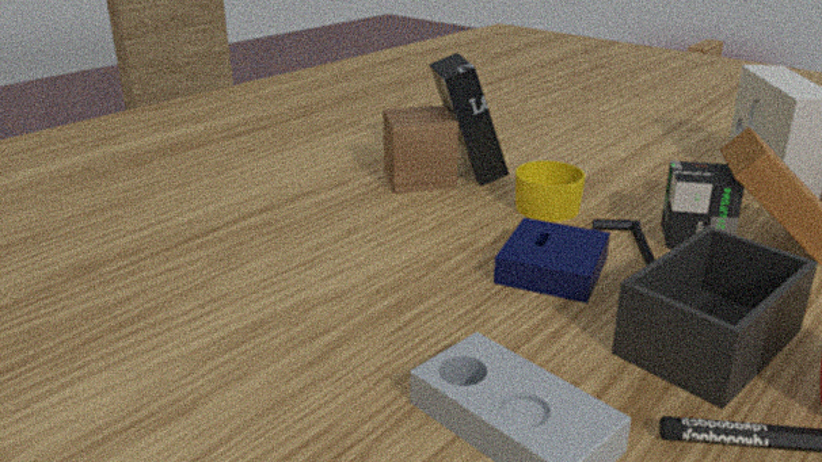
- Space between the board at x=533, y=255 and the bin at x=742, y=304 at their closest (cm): 3.7
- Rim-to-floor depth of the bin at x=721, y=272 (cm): 4.0
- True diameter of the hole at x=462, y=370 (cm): 2.3
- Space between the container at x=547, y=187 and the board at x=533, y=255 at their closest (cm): 3.6
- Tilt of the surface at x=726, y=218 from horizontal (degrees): 90
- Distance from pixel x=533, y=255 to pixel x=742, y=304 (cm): 12.3
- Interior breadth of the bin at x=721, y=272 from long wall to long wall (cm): 5.4
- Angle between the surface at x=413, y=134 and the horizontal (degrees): 90
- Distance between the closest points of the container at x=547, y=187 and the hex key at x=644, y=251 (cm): 1.7
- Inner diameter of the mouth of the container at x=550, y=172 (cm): 4.9
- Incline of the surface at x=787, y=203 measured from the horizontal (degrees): 90
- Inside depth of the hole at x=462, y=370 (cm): 1.6
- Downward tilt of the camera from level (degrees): 26
